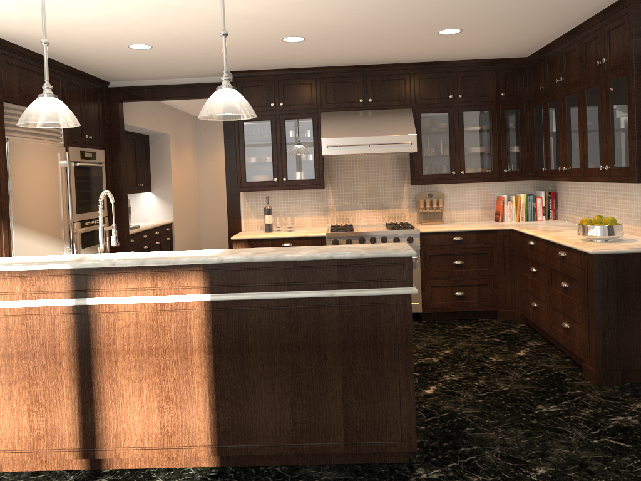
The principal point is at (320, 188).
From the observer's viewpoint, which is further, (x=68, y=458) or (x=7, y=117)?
(x=7, y=117)

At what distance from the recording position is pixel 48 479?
279cm

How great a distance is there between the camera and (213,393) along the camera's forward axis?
276 centimetres

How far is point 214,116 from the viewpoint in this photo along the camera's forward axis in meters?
3.11

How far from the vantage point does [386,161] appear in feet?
19.7

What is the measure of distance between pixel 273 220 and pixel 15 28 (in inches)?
115

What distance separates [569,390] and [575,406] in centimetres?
25

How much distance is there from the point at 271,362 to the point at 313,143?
3264mm

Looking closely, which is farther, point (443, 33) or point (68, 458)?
point (443, 33)

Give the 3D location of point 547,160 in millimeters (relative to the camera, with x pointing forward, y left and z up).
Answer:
(5227, -2146, 261)

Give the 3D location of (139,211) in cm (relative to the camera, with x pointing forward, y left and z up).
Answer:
(811, 266, -34)

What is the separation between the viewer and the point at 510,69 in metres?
5.63

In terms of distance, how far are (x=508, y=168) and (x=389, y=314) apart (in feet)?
11.3

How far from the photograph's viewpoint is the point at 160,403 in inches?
109

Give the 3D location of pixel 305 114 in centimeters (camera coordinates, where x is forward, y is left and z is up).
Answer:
(571, 16, 76)

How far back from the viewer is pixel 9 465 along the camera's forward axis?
113 inches

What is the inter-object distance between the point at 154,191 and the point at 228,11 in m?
4.93

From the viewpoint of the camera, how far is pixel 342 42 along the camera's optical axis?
4685 mm

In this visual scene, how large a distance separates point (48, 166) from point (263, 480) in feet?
10.9

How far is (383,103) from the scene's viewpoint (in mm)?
5679

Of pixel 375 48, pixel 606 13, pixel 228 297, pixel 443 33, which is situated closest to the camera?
pixel 228 297

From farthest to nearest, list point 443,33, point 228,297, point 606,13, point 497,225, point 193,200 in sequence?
point 193,200 → point 497,225 → point 443,33 → point 606,13 → point 228,297

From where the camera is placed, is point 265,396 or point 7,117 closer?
point 265,396
